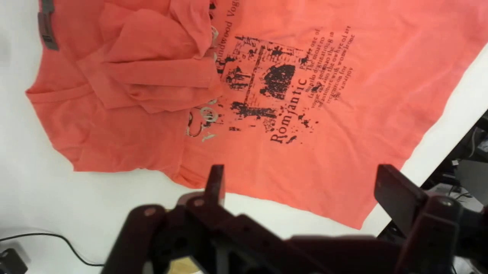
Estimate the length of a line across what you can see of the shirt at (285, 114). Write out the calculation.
Physical size ~ 56.8 cm
Edge pixels: (37, 114), (440, 114)
Apparent size = 440 - 37 = 403 px
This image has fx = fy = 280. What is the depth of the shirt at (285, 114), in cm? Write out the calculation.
Distance from the camera = focal length * physical size / apparent size = 280 * 56.8 / 403 = 39.5 cm
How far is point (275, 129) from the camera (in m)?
0.409
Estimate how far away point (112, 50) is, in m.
0.327
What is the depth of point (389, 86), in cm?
38.0
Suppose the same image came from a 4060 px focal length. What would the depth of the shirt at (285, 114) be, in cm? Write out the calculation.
Distance from the camera = focal length * physical size / apparent size = 4060 * 56.8 / 403 = 572.2 cm
